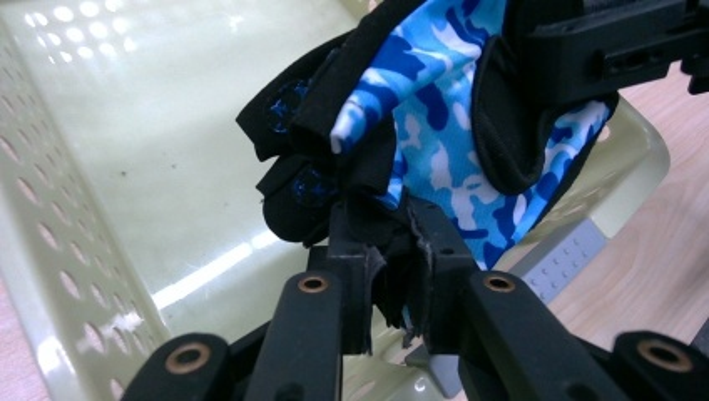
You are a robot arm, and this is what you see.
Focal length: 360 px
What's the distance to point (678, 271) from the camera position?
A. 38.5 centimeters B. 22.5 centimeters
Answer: B.
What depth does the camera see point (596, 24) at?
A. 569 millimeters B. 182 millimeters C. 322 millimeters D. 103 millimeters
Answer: D.
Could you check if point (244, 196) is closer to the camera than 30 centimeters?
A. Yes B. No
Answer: A.
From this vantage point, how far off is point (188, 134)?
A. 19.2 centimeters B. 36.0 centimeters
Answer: A.
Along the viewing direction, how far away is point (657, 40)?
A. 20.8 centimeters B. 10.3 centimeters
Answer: B.
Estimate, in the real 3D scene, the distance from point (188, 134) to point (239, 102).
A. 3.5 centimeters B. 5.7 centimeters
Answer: A.
